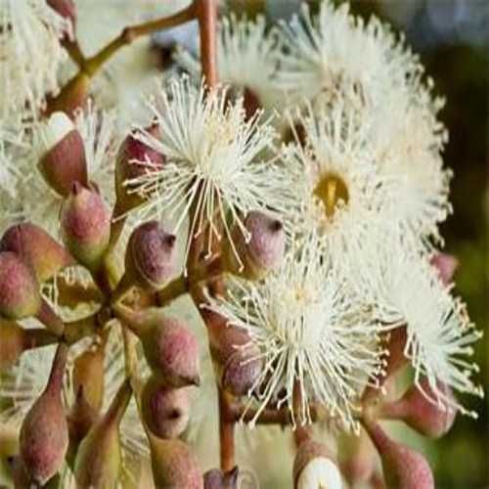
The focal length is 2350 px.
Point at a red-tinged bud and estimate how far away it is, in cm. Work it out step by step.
Pixel: (46, 426)
Endpoints: (37, 483), (61, 343)
Size in pixels = √((61 − 37)² + (483 − 343)²) = 142 px
Actual size ≈ 1.7 cm
Distance = focal length × actual size ÷ size in pixels = 2350 × 1.7 ÷ 142 = 28.1 cm
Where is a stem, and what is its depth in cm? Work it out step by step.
Pixel: (134, 35)
Endpoints: (83, 66), (194, 6)
Size in pixels = √((194 − 83)² + (66 − 6)²) = 126 px
Actual size ≈ 1.7 cm
Distance = focal length × actual size ÷ size in pixels = 2350 × 1.7 ÷ 126 = 31.7 cm
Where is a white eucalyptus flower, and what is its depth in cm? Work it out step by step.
Pixel: (307, 334)
Endpoints: (278, 272), (354, 428)
Size in pixels = √((354 − 278)² + (428 − 272)²) = 174 px
Actual size ≈ 2.2 cm
Distance = focal length × actual size ÷ size in pixels = 2350 × 2.2 ÷ 174 = 29.7 cm
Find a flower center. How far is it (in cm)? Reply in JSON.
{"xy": [332, 193], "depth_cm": 32.4}
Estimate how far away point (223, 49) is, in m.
0.350
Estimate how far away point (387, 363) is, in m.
0.311
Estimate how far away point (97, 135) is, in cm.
31.6
